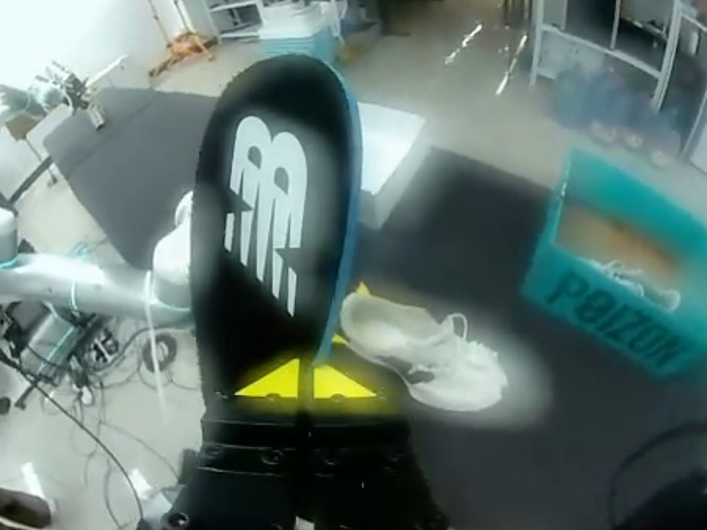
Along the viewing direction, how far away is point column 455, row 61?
2.61m.
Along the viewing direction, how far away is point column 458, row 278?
0.60m.
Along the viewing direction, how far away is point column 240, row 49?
3.59m.
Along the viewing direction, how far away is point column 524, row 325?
0.53m.
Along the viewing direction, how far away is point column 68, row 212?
2.22m.
